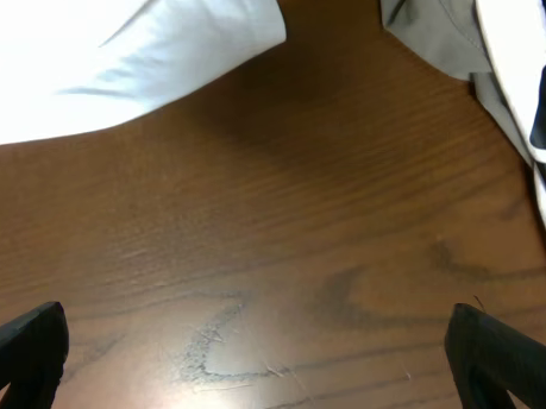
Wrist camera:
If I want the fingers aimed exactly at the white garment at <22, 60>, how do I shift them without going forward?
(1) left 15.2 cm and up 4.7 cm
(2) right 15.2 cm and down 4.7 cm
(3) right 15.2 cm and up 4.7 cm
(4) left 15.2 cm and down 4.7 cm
1
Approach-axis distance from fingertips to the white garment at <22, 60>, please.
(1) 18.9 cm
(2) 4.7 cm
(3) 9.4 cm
1
